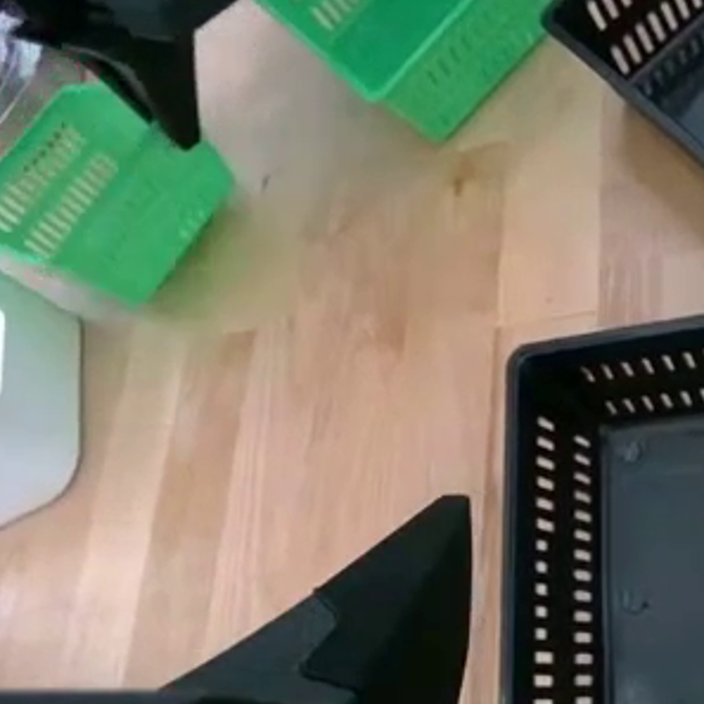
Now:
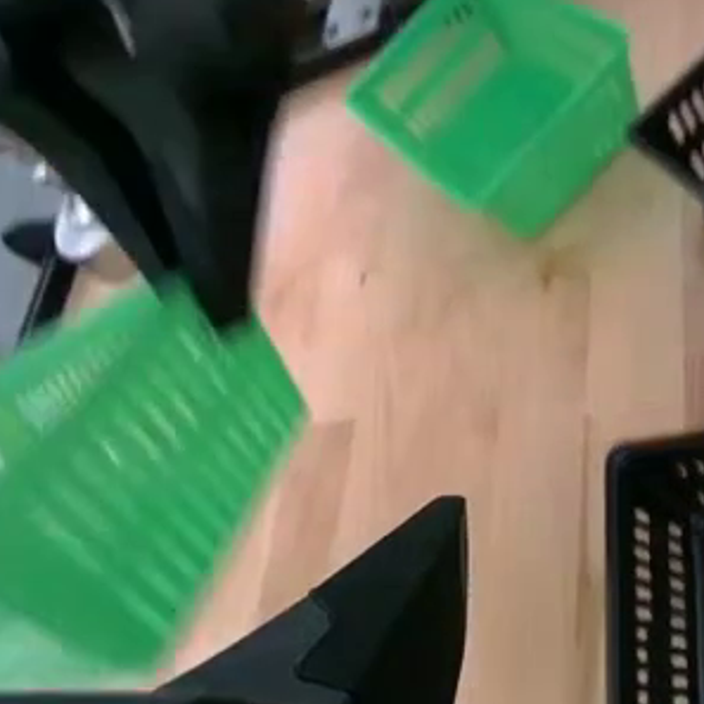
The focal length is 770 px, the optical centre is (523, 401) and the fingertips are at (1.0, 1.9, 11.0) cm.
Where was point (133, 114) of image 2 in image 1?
out of view
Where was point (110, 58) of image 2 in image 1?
out of view
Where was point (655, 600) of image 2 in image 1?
[557, 512]
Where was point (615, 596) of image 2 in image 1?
[513, 506]
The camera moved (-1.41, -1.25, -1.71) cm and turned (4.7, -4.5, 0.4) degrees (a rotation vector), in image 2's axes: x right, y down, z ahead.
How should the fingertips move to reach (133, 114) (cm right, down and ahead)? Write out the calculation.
In image 1: out of view, so can't triangulate
Estimated depth ≈ 16.7 cm
Right of the camera = (x - centre x) * depth / focal length = (133 - 523) * 16.7 / 770 = -8.5 cm
Down from the camera = (y - centre y) * depth / focal length = (114 - 401) * 16.7 / 770 = -6.2 cm
From the fingertips = (right, down, depth) - fingertips = (-8.5, -6.2, 16.7) - (1.0, 1.9, 11.0) = (-9.5, -8.1, 5.7) cm
Would the fingertips close on that exact spot? no
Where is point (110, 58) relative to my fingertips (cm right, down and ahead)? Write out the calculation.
In image 1: out of view, so can't triangulate
Estimated depth ≈ 16.7 cm
Right of the camera ≈ -9.1 cm
Down from the camera ≈ -7.6 cm
From the fingertips = (right, down, depth) - fingertips = (-9.1, -7.6, 16.7) - (1.0, 1.9, 11.0) = (-10.1, -9.5, 5.7) cm
Would the fingertips close on that exact spot? no
